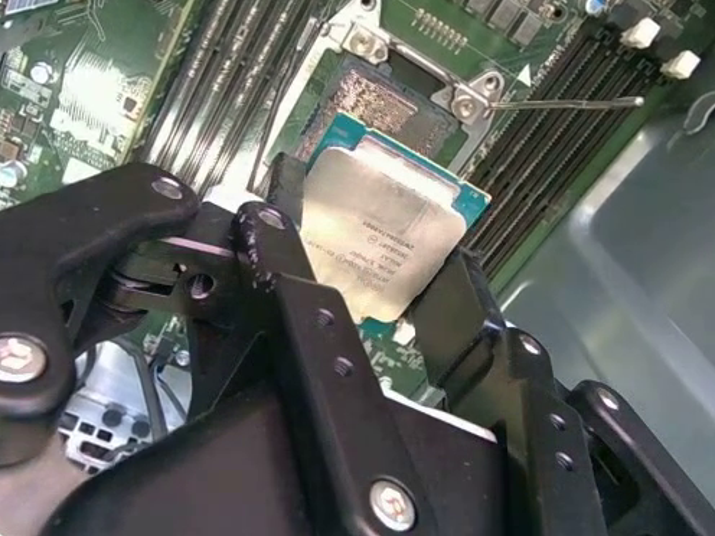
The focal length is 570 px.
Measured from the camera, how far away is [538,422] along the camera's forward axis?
92 millimetres

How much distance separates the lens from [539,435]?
0.292ft

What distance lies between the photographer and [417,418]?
3.45 inches

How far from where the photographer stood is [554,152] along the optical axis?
0.233 m

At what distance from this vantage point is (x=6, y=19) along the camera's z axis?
0.146 meters

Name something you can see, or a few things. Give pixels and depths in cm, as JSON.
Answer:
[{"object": "cpu", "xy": [385, 235], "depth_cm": 14.5}]

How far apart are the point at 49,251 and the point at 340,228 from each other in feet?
0.257

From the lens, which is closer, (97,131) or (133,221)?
(133,221)

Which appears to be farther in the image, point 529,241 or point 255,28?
point 529,241

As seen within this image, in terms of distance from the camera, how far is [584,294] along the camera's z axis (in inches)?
8.79

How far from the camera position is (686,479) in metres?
0.102

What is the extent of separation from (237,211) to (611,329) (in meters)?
0.148

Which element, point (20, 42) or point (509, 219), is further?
point (509, 219)

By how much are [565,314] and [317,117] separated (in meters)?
0.124

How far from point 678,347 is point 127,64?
0.212m

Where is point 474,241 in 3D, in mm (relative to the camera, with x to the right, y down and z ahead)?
(52, -12, 254)

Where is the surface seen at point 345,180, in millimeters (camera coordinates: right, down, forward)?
(-3, -21, 137)

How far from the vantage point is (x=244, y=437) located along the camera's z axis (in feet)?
0.225
